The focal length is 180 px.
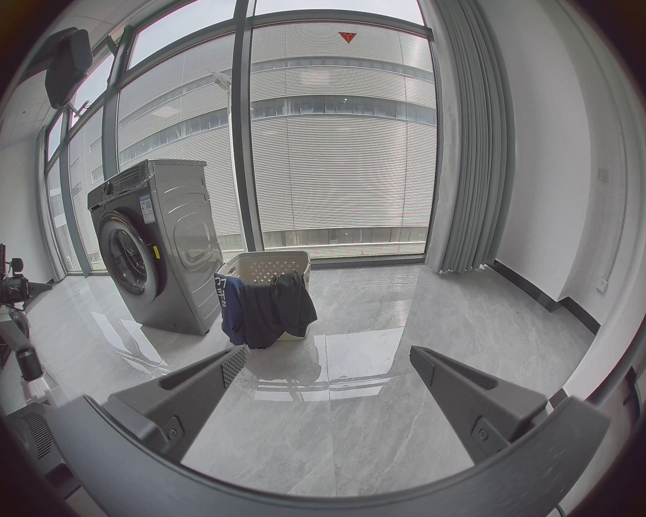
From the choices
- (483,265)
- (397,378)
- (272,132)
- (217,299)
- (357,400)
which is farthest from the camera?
(483,265)

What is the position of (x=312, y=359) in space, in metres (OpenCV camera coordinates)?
(-0.043, 0.426, 0.686)

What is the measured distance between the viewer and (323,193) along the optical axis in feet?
4.197

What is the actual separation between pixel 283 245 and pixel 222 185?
2.221 feet

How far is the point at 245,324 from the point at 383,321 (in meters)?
0.665

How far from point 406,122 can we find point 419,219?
2.620ft

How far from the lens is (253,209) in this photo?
1208mm

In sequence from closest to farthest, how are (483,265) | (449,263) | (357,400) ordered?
1. (357,400)
2. (449,263)
3. (483,265)

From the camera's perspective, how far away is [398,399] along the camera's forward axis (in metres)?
0.496

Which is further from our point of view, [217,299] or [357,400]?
[217,299]

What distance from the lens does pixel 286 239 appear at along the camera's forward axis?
1.416m

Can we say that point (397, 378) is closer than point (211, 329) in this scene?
Yes

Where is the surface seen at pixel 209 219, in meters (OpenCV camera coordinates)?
(-0.624, -0.212, 0.864)

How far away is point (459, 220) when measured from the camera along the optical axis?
1.068 metres

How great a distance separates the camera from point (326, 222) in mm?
1374

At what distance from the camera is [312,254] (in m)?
1.483

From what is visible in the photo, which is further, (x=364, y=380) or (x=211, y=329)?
(x=211, y=329)

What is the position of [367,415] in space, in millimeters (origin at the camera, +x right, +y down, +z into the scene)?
(146, 524, 459)

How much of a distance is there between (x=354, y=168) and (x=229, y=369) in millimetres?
1371

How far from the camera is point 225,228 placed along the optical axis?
4.361 feet

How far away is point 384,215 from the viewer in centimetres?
137.4

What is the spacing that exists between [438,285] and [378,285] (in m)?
0.459

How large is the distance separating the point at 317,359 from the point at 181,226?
82.4 centimetres
